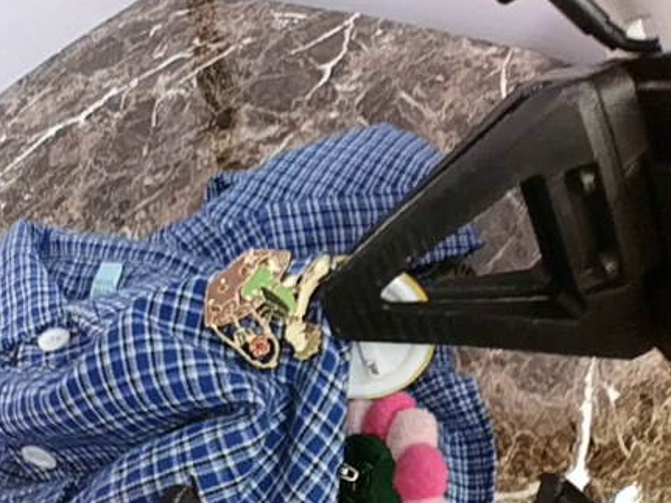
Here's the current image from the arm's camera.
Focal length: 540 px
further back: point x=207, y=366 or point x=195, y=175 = point x=195, y=175
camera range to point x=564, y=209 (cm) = 10.8
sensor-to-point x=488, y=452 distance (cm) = 21.7
